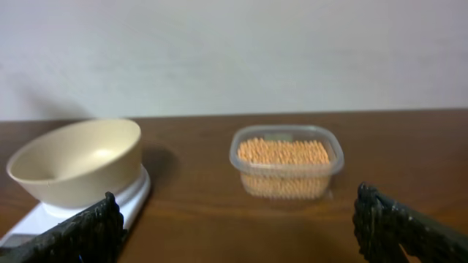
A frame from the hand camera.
Operator: in the photo, does the bowl at x=77, y=164 have to go down or up to get to the scale at x=46, y=215?
Robot: Down
Operator: Which way must the bowl at x=77, y=164 move, left or right in the image, to line up with the gripper?
Robot: Right
Operator: Tell me: which way should the gripper move sideways to avoid the scale at x=46, y=215, left or right?
Robot: Right
